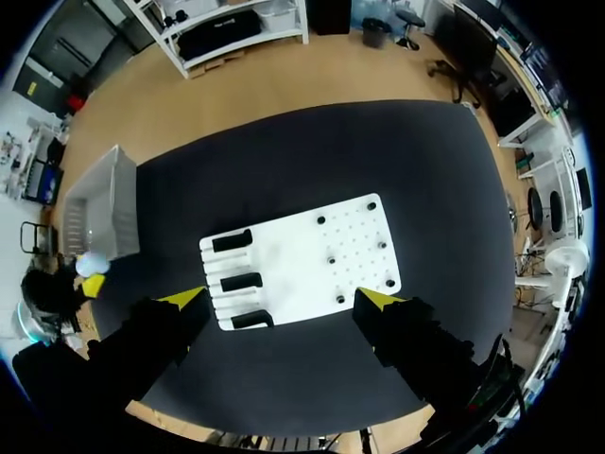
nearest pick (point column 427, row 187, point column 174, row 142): point column 427, row 187
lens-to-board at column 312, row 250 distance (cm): 29
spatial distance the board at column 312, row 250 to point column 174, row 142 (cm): 146
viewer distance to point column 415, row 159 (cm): 29
